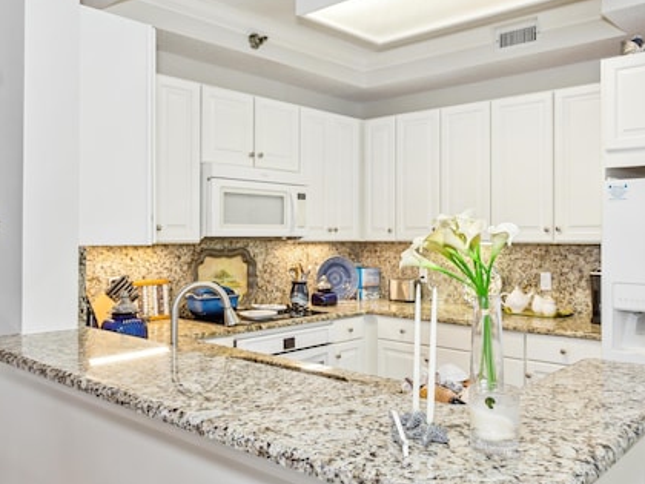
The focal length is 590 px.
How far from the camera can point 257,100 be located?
12.8 ft

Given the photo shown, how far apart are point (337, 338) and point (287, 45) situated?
6.43ft

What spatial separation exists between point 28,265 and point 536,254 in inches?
118

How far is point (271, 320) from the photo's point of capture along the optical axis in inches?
143

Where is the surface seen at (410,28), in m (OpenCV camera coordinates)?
(0.49, -1.17, 3.21)

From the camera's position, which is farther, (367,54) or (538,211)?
(367,54)

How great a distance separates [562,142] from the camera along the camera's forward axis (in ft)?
11.4

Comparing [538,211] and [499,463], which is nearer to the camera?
[499,463]

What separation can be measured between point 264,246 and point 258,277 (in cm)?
23

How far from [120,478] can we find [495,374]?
119 cm

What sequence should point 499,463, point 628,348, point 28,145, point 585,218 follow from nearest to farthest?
point 499,463
point 28,145
point 628,348
point 585,218

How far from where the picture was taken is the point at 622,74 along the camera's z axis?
2869mm

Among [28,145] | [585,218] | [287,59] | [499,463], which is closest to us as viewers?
[499,463]

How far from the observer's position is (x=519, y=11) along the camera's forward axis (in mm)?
3379

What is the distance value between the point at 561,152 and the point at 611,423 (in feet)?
8.80

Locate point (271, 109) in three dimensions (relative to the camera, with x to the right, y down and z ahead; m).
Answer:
(-0.33, -0.88, 3.98)

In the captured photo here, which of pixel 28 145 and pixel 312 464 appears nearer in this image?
pixel 312 464

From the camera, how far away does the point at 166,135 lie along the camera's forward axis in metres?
3.47

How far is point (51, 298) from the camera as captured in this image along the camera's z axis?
7.68ft

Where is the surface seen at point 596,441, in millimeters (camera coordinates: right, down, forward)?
(486, 354, 1019)

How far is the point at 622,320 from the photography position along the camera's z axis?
281cm

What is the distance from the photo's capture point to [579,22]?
3285 millimetres

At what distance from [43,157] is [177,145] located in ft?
4.16
